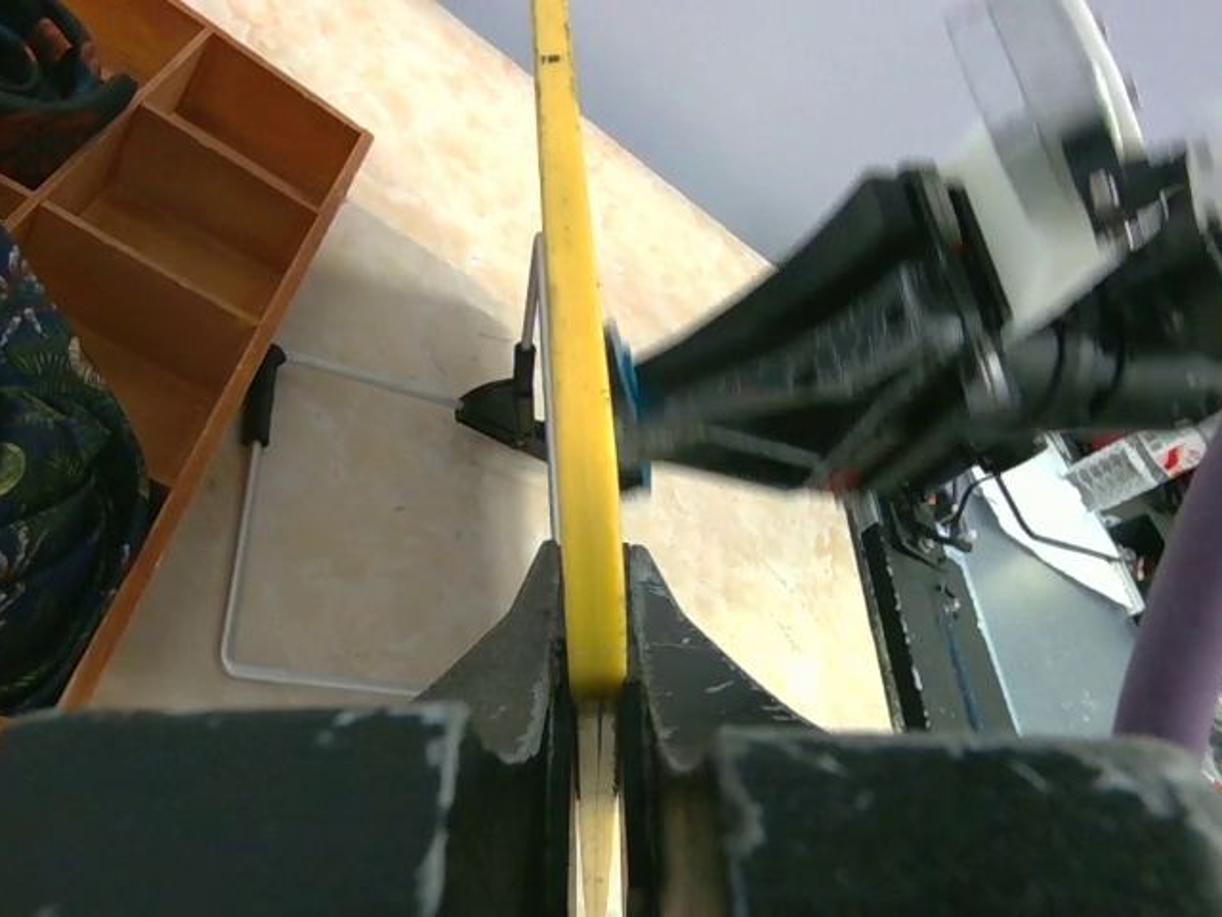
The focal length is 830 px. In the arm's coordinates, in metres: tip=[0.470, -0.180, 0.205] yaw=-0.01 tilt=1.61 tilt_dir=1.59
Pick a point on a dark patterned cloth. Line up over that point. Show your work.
Dark patterned cloth: pixel (0, 56)
Going straight down, the gripper lands at: (281, 844)
Error right in the picture ≈ -0.184 m
Error up in the picture ≈ 0.219 m
Picture right, in the arm's axes = (cos(yaw), sin(yaw)) = (cos(-0.01), sin(-0.01)) = (1.000, -0.010)
Picture up, in the arm's axes = (-sin(yaw), cos(yaw)) = (0.010, 1.000)
Move = error right × picture right + error up × picture up = -0.184 × (1.000, -0.010) + 0.219 × (0.010, 1.000) = (-0.182, 0.221) m
Target = tip + move = (0.470, -0.180) + (-0.182, 0.221) = (0.288, 0.041) m
Length of the move = √((-0.182)² + 0.221²) = 0.286 m
Already lined up (within 0.02 m)? 0.286 ≥ 0.02, so no
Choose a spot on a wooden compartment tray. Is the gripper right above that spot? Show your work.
Wooden compartment tray: pixel (174, 224)
Going straight down, the gripper lands at: (281, 844)
Error right in the picture ≈ -0.117 m
Error up in the picture ≈ 0.237 m
Picture right, in the arm's axes = (cos(yaw), sin(yaw)) = (cos(-0.01), sin(-0.01)) = (1.000, -0.010)
Picture up, in the arm's axes = (-sin(yaw), cos(yaw)) = (0.010, 1.000)
Move = error right × picture right + error up × picture up = -0.117 × (1.000, -0.010) + 0.237 × (0.010, 1.000) = (-0.115, 0.238) m
Target = tip + move = (0.470, -0.180) + (-0.115, 0.238) = (0.355, 0.058) m
Length of the move = √((-0.115)² + 0.238²) = 0.264 m
Lined up (within 0.02 m)? 0.264 ≥ 0.02, so no
